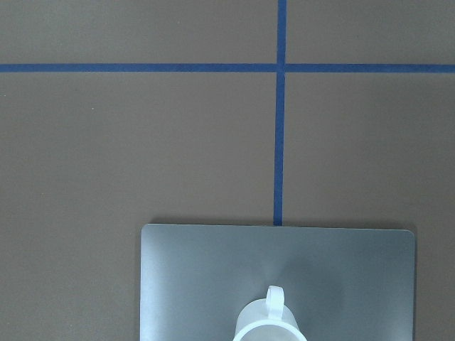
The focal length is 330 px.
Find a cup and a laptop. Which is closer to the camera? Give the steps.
Cup: at (270, 323), depth ≈ 30.5 cm
Laptop: at (206, 283), depth ≈ 37.4 cm
Compare the depths: 30.5 < 37.4
Closer: cup
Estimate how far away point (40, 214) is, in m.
0.40
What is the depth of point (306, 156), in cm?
37.7
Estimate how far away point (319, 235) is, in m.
0.37
